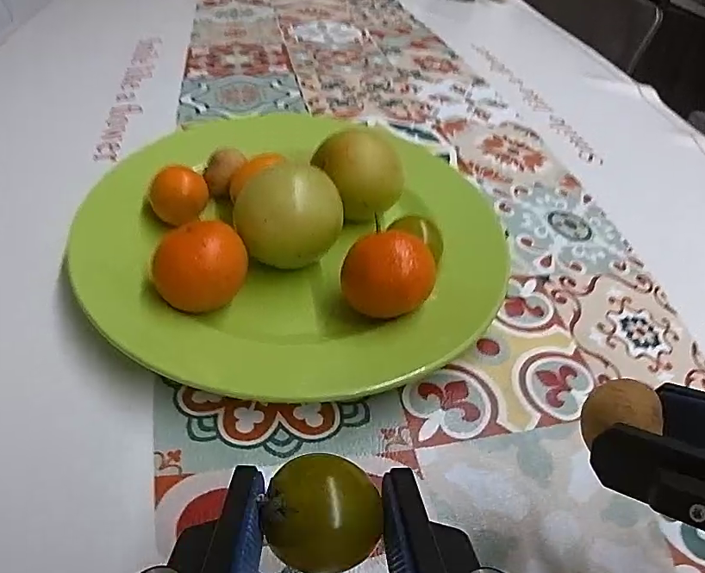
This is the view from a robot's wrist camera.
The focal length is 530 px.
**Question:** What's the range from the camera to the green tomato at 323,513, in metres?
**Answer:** The green tomato at 323,513 lies at roughly 0.107 metres from the camera.

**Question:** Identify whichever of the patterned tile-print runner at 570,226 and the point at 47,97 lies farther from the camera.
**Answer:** Of the pair the patterned tile-print runner at 570,226 and the point at 47,97, the one farther out is the point at 47,97.

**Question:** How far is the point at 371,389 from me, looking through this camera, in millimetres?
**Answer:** Relative to the camera, the point at 371,389 sits at a depth of 190 millimetres.

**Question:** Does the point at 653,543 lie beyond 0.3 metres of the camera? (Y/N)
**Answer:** N

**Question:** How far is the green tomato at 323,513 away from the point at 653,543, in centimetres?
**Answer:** In the real scene, the green tomato at 323,513 and the point at 653,543 are separated by 15.8 centimetres, point to point.

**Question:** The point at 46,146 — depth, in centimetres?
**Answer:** From the lens, the point at 46,146 is about 33.5 centimetres away.

